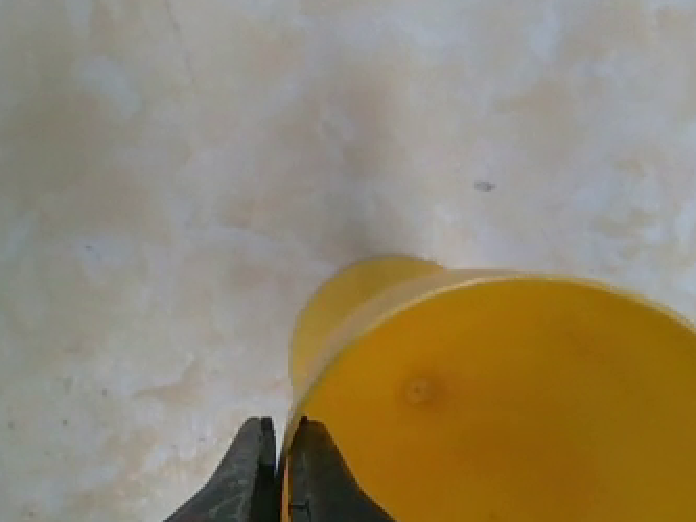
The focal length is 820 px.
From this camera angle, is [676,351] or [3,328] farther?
[3,328]

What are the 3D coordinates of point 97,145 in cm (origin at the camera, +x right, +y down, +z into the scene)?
(-8.7, -4.0, 28.2)

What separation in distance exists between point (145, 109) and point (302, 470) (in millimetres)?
201

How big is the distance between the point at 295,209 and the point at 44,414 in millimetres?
115

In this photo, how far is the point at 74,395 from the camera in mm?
285

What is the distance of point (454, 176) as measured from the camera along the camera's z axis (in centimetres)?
29.2

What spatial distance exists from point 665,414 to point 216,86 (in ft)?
0.625

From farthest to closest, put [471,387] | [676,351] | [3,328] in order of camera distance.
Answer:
[3,328] → [471,387] → [676,351]

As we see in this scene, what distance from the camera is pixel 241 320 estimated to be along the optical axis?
0.289 metres

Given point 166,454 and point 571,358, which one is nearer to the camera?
point 571,358

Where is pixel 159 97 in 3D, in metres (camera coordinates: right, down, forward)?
(-0.065, -0.056, 0.283)

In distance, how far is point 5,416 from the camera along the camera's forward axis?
283 millimetres

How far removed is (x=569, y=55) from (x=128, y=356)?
0.187 meters

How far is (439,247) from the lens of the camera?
293 mm

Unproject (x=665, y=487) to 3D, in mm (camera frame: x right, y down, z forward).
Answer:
(58, 42, 150)

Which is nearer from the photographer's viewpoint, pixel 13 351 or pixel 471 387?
pixel 471 387

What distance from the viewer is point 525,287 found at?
0.496ft

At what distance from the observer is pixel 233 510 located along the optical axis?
0.309ft

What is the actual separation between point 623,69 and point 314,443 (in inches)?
8.70

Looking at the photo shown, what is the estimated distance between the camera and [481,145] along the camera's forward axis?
29.3cm

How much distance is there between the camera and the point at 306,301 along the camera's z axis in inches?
11.42

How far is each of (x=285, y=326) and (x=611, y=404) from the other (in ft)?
0.493

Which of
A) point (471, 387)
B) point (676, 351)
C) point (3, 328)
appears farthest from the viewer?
point (3, 328)
